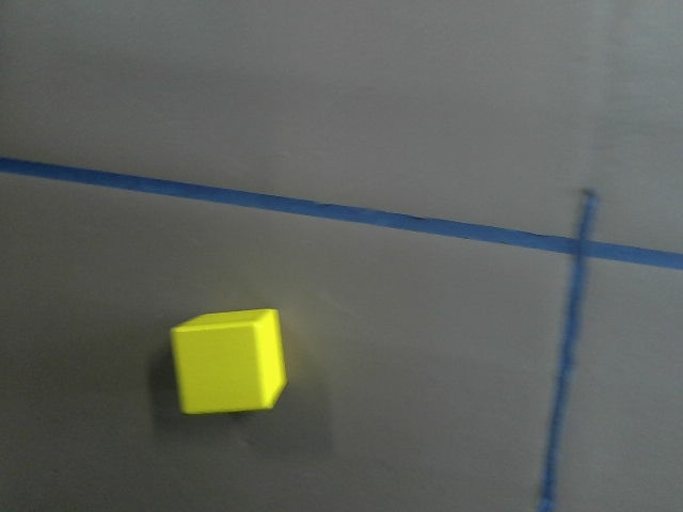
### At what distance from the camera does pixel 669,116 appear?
27.9 cm

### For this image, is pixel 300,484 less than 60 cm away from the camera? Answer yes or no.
yes

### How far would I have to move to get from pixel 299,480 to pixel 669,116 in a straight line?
30.6 cm

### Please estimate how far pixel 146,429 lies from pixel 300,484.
10.4 cm

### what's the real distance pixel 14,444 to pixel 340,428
21.6 cm

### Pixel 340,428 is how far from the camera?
30.5 cm

